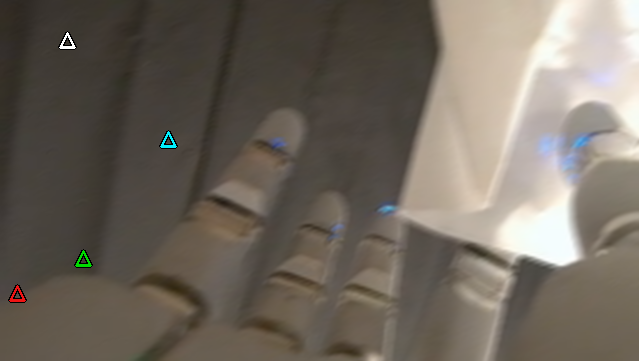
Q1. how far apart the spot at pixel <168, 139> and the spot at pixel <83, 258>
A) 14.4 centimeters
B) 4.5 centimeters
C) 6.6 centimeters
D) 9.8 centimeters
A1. A

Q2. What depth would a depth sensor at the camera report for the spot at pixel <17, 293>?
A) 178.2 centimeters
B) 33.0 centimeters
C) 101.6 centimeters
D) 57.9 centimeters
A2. D

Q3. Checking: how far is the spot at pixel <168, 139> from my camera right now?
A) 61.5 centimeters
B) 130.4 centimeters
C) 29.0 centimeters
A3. A

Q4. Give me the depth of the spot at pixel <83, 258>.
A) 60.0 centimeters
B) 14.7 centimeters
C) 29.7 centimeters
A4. A

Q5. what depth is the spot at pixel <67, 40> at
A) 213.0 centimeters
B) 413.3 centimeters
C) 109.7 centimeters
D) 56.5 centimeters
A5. D

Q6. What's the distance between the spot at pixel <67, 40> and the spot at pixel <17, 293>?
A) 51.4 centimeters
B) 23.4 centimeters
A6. B

